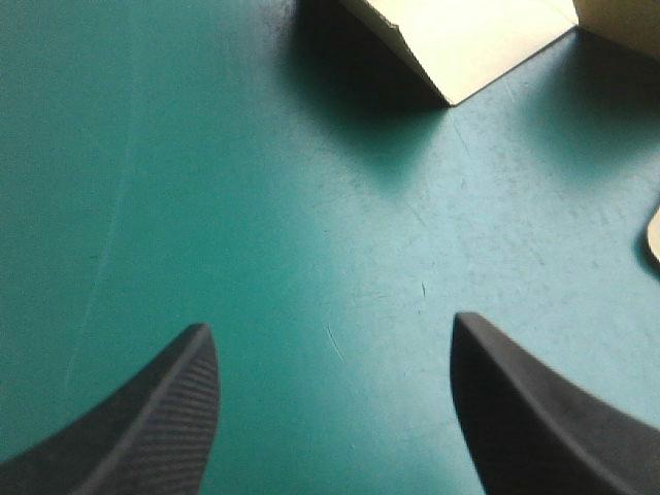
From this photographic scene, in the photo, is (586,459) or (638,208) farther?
(638,208)

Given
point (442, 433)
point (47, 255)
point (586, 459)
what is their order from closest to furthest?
1. point (586, 459)
2. point (442, 433)
3. point (47, 255)

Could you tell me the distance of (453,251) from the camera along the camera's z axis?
10.78 inches

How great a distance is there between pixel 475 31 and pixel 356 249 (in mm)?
173

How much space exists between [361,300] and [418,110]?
12.7cm

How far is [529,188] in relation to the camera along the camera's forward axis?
28.5 cm

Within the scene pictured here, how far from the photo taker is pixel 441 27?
0.34 meters

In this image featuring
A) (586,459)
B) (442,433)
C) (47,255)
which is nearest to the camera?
(586,459)

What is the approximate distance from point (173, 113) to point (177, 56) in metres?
0.05

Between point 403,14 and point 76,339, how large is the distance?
11.43 inches

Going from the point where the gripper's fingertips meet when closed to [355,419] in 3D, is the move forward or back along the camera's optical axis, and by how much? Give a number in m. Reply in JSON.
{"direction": "forward", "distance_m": 0.123}

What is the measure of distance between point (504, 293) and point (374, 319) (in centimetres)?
6.7

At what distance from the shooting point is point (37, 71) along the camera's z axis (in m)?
0.38

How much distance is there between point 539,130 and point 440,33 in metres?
0.10

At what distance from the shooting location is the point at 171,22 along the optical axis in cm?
38.2

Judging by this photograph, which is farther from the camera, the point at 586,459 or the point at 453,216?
the point at 453,216

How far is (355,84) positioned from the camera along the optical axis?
1.095 ft

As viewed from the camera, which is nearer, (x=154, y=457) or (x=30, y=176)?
(x=154, y=457)

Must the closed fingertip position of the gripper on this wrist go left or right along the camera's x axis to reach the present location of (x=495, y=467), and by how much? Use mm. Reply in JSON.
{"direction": "right", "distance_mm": 30}

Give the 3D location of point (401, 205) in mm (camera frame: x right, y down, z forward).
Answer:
(43, -9, 290)

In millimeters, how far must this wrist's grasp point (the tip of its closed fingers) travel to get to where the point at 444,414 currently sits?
143

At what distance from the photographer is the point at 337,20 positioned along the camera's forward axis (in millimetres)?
361

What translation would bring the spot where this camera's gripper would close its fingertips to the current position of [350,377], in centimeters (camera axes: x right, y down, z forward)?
(1.0, 4.5, 13.1)

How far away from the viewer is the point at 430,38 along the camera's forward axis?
13.45 inches

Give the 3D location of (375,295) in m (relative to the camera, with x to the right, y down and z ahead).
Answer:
(0.026, 0.039, 0.268)

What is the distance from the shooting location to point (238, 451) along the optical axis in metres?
0.24

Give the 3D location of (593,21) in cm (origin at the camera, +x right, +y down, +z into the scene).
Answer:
(16.3, -12.3, 31.5)
